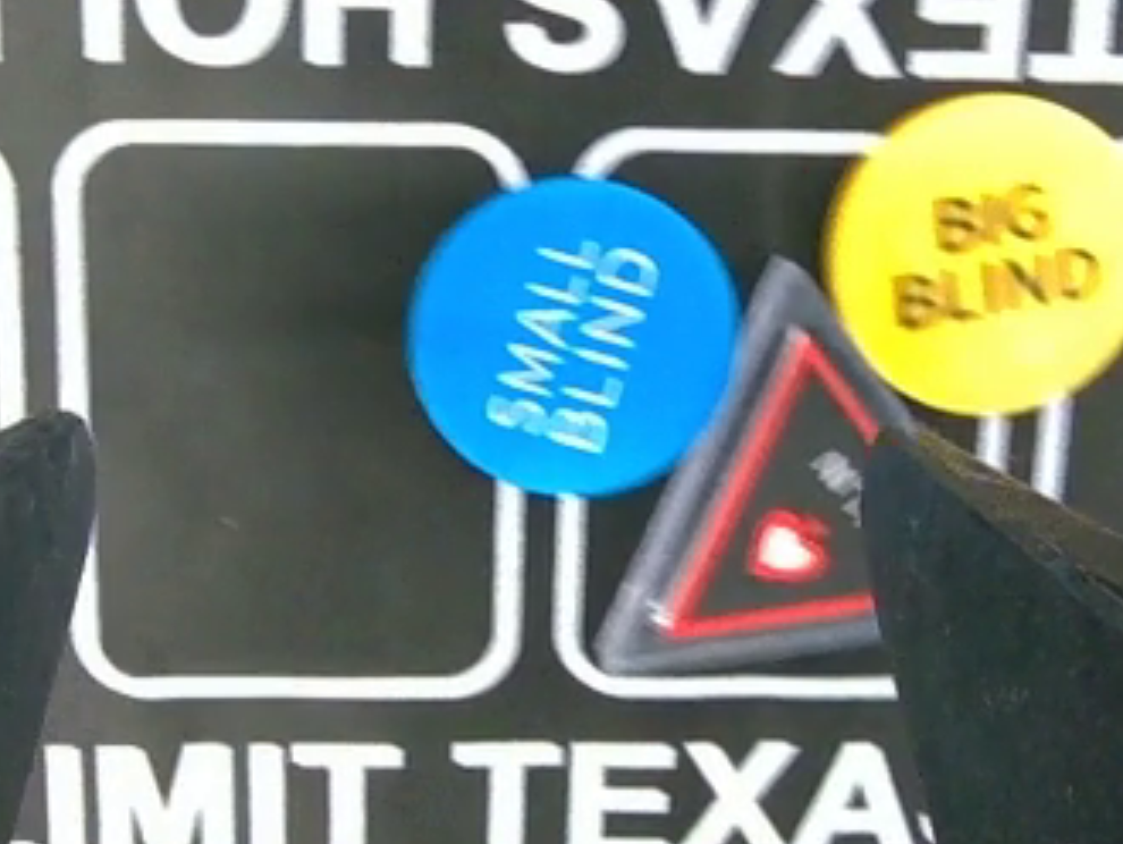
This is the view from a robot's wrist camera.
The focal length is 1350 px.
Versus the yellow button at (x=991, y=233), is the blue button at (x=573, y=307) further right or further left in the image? Left
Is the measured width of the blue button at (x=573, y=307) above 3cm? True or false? True
